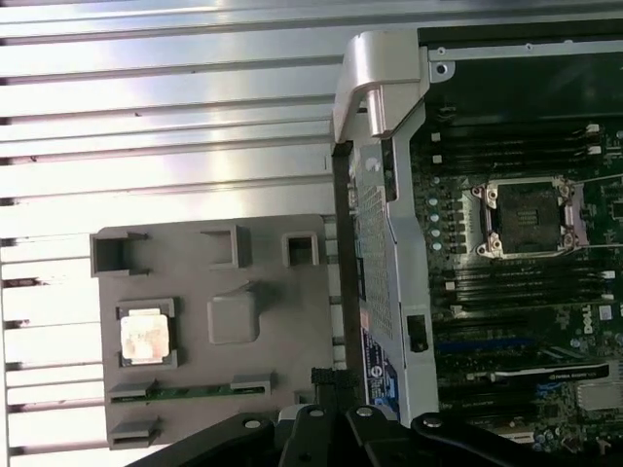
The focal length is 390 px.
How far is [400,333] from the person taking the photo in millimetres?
208

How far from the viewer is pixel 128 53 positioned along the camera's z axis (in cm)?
37.8

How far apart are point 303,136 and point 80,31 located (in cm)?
24.6

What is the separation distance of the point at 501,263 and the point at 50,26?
1.632 ft

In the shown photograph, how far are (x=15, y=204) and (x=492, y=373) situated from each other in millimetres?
457

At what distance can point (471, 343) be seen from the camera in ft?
1.159

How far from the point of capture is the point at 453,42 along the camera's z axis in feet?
0.697

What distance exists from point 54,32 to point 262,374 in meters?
0.393

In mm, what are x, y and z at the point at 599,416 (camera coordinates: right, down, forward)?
(271, 168, 359)

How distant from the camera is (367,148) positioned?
225mm

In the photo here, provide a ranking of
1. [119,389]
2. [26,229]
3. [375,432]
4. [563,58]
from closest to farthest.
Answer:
1. [375,432]
2. [563,58]
3. [119,389]
4. [26,229]

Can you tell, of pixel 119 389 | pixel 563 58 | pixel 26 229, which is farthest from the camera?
pixel 26 229

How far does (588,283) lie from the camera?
1.178 ft

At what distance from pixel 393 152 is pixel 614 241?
285 millimetres

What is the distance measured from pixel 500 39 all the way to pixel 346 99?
0.303 feet

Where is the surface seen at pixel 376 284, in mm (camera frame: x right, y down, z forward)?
(46, 33, 273)

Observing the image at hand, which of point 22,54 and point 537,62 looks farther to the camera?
point 22,54

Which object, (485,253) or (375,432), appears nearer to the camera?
(375,432)

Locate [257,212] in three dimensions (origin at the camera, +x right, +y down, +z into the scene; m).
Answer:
(-0.052, -0.025, 0.374)

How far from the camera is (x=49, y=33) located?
378mm

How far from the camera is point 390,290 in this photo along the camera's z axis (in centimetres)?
22.5

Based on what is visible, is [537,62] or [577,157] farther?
[577,157]

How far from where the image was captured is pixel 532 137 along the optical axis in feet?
1.196
